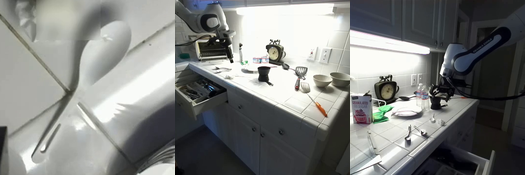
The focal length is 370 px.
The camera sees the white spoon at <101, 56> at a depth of 28.5 centimetres.
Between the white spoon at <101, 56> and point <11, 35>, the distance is 7.0 centimetres.
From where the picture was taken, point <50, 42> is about 27.5 centimetres away.
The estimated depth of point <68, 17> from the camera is 25.2 centimetres.
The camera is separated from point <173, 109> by 34.2 centimetres.
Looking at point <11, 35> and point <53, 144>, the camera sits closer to point <11, 35>.
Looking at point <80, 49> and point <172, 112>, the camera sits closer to point <80, 49>.
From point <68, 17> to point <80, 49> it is 3.8 centimetres.
